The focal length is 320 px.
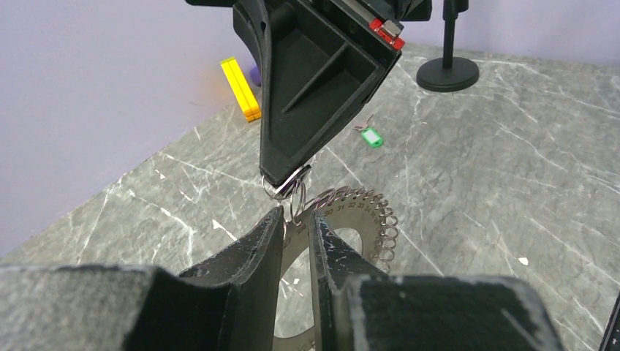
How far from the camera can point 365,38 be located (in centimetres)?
15.9

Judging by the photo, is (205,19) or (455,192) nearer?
(455,192)

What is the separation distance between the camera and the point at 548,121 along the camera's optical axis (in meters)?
0.46

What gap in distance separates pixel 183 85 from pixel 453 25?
0.52m

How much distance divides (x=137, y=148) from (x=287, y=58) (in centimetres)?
56.6

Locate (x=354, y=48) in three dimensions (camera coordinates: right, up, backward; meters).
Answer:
(0.024, 0.066, -0.162)

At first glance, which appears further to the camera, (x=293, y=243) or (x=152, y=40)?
(x=152, y=40)

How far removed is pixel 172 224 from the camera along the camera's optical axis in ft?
1.60

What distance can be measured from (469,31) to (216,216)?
635 millimetres

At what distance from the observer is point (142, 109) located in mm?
610

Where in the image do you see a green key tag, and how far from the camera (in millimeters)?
(372,137), 517 millimeters

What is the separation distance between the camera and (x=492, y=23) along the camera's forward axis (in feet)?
2.05

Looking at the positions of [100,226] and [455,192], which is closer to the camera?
[455,192]

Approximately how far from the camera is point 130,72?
0.57m

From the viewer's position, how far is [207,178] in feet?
1.81

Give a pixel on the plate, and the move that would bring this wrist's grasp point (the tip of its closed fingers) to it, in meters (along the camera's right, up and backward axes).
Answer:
(365, 219), offset (0.045, -0.012, -0.070)

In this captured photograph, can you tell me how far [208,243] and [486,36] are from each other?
0.67 meters

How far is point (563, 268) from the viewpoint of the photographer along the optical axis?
1.018ft

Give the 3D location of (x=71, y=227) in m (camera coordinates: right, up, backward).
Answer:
(-0.412, -0.087, -0.541)
